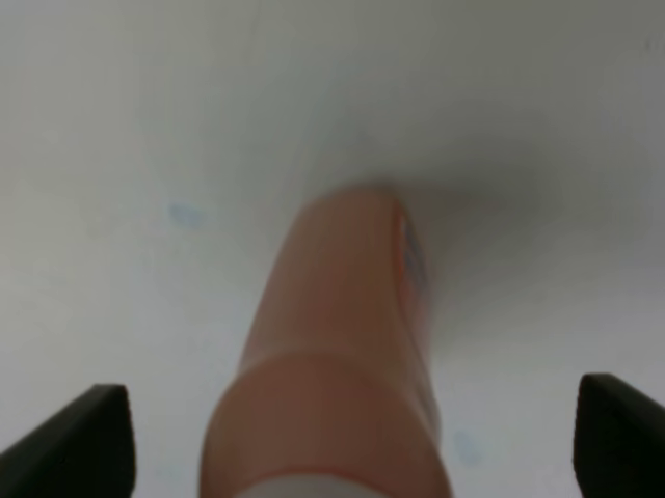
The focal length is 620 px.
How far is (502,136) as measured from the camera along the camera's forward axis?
0.16m

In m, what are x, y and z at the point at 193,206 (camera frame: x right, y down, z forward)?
(-0.038, -0.013, 0.172)

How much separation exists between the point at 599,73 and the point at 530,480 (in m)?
0.12

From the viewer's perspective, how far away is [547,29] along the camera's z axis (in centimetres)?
15.2

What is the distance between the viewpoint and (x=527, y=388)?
183mm

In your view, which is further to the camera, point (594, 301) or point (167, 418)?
point (167, 418)

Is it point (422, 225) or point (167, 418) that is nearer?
point (422, 225)

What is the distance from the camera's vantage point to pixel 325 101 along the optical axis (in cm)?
16.0

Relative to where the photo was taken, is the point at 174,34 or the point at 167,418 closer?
the point at 174,34

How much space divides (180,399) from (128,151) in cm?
7.7

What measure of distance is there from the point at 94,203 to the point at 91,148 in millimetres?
15

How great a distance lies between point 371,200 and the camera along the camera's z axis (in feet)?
0.54

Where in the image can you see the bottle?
(349, 342)

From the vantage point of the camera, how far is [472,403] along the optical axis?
0.19 meters

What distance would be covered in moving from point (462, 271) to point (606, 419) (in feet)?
0.23

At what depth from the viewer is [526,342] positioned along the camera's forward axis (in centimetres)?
17.9

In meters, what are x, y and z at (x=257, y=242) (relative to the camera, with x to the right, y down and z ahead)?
(-0.021, -0.003, 0.174)

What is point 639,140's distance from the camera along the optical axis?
158mm
